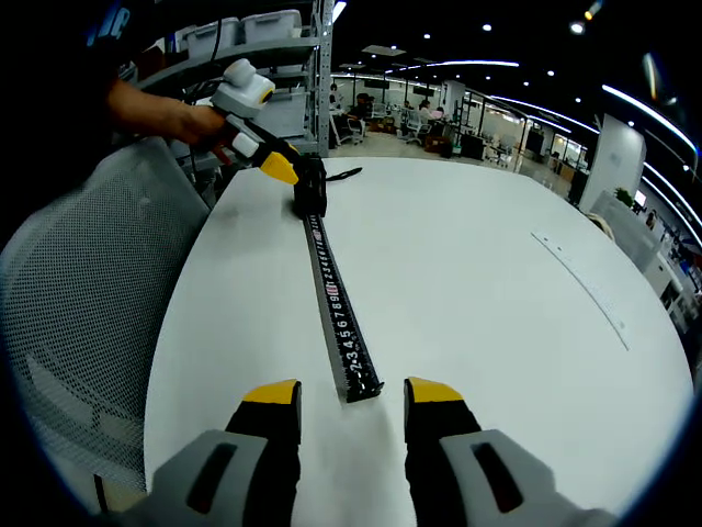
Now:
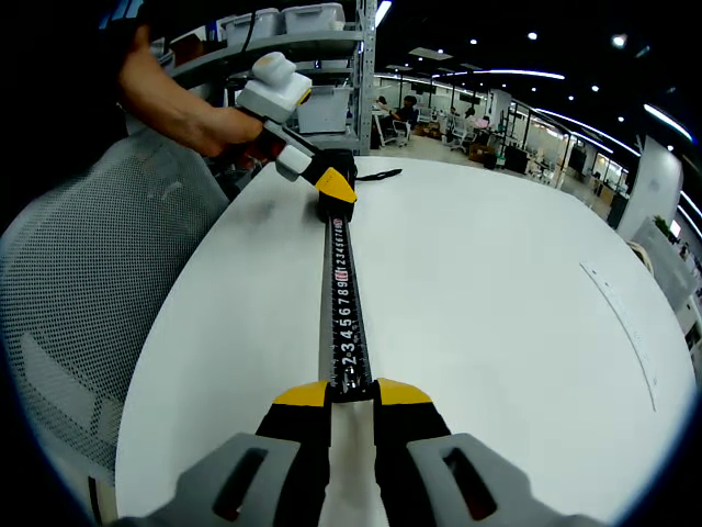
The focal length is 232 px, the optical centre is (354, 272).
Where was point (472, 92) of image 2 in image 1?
[425, 85]
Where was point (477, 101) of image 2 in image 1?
[431, 93]
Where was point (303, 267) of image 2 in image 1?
[291, 260]
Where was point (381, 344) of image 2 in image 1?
[369, 311]
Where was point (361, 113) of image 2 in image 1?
[318, 115]
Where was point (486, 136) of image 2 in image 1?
[441, 127]
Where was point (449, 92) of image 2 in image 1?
[402, 86]
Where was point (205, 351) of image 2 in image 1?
[218, 341]
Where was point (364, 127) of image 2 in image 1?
[323, 130]
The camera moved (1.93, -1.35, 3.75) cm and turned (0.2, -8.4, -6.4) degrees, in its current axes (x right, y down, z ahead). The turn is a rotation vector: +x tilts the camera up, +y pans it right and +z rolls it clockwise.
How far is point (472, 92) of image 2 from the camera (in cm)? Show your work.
Same point in image 1: (425, 85)
Lens distortion: too large to triangulate
Estimated depth ≈ 426.8 cm
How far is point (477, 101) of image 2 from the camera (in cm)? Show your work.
Same point in image 1: (431, 93)
Lens distortion: too large to triangulate
Estimated depth ≈ 426.8 cm
